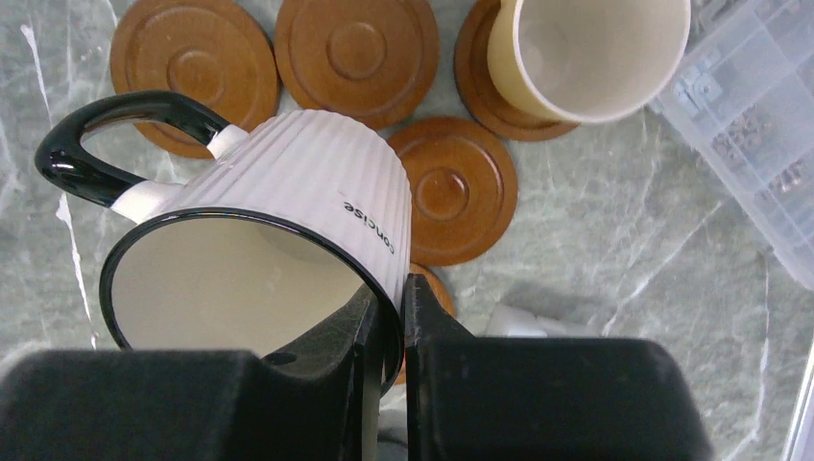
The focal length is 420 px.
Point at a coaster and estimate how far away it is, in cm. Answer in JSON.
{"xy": [190, 47], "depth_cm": 27.3}
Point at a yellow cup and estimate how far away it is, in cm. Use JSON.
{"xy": [586, 55], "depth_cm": 25.7}
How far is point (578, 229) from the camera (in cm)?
32.2
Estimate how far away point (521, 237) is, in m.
0.322
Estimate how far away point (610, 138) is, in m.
0.305
